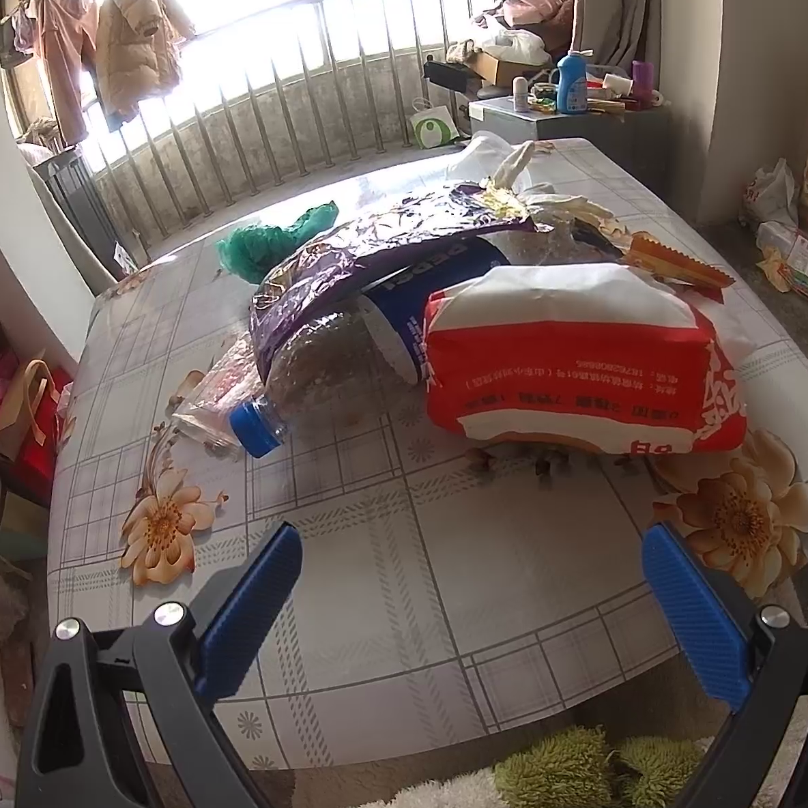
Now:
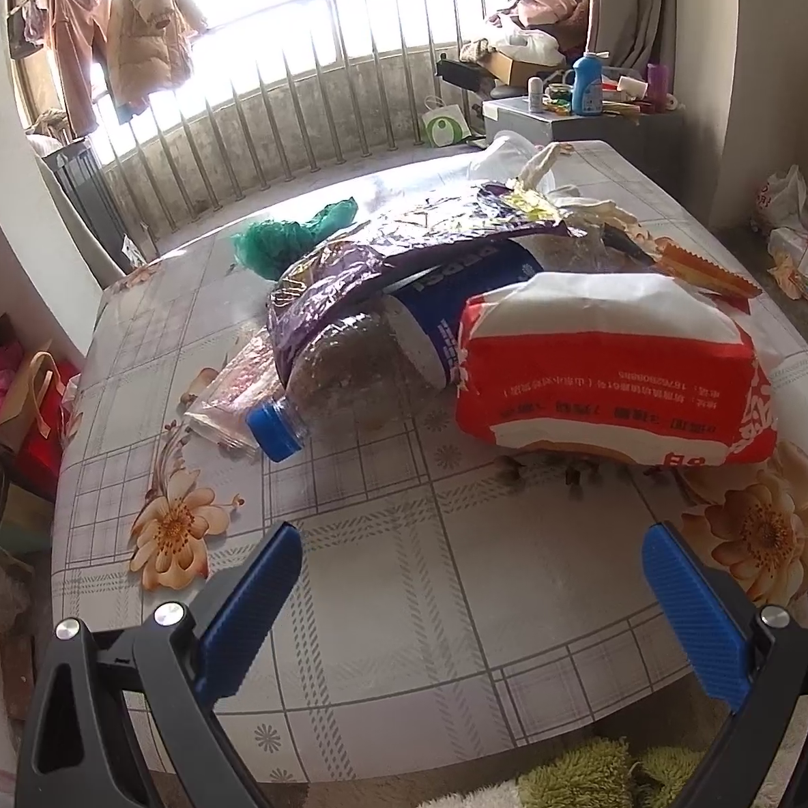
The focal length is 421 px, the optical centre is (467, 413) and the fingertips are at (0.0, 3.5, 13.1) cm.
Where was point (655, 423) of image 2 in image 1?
[617, 410]
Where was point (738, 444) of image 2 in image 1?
[704, 430]
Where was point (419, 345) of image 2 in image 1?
[390, 342]
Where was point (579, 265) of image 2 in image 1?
[550, 260]
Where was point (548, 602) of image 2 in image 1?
[518, 590]
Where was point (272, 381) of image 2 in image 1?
[255, 382]
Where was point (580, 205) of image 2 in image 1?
[551, 202]
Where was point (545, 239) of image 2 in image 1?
[515, 235]
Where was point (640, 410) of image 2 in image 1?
[601, 398]
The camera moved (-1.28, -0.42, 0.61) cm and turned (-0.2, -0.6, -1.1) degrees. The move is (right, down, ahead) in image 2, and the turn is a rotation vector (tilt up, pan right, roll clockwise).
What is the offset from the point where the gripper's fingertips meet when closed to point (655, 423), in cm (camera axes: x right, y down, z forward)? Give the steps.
Same point in image 1: (617, 410)
Lens distortion: too large to triangulate
Depth ≈ 15.4 cm
Right of the camera ≈ 7.4 cm
Down from the camera ≈ 0.4 cm
From the fingertips = (right, down, depth) - fingertips = (7.4, 0.4, 15.4) - (0.0, 3.5, 13.1) = (7.4, -3.1, 2.3) cm
Between the fingers? no
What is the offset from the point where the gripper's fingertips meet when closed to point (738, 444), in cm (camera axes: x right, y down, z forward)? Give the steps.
Same point in image 1: (704, 430)
Lens distortion: too large to triangulate
Depth ≈ 14.9 cm
Right of the camera ≈ 11.3 cm
Down from the camera ≈ 1.3 cm
From the fingertips = (right, down, depth) - fingertips = (11.3, 1.3, 14.9) - (0.0, 3.5, 13.1) = (11.3, -2.2, 1.8) cm
Between the fingers? no
